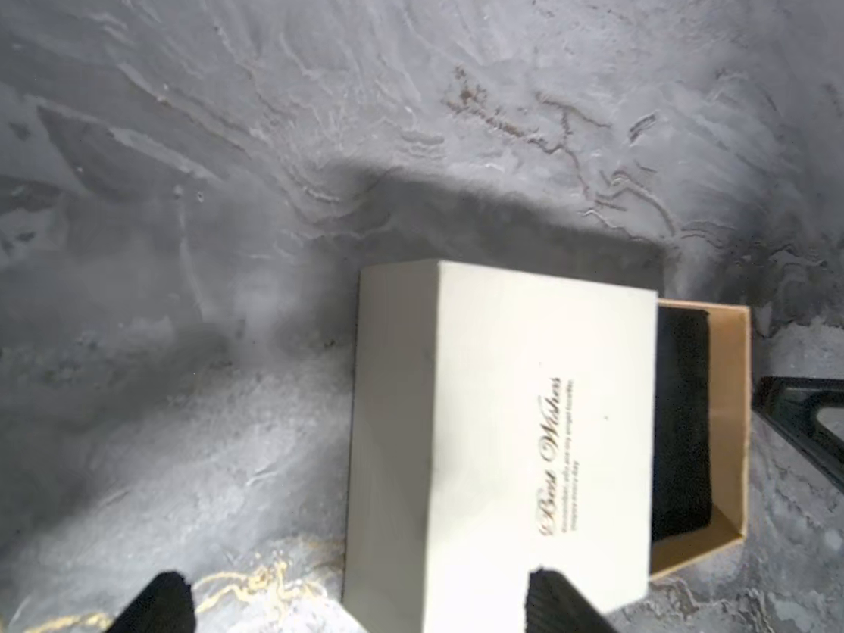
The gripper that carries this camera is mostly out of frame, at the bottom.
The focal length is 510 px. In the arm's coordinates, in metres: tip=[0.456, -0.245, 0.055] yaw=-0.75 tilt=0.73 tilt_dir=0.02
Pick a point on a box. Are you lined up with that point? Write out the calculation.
Box: at (506, 364)
Going straight down, the gripper lands at: (271, 525)
Offset right in the image ≈ 0.047 m
Offset up in the image ≈ 0.040 m
Image right, in the arm's axes = (cos(yaw), sin(yaw)) = (cos(-0.75), sin(-0.75)) = (0.732, -0.682)
Image up, in the arm's axes = (-sin(yaw), cos(yaw)) = (0.682, 0.732)
Move = offset right × image right + offset up × image up = 0.047 × (0.732, -0.682) + 0.040 × (0.682, 0.732) = (0.062, -0.003) m
Goal = tip + move = (0.456, -0.245) + (0.062, -0.003) = (0.518, -0.248) m
Distance to move = √(0.062² + (-0.003)²) = 0.062 m
Lined up (within 0.02 m)? 0.062 ≥ 0.02, so no
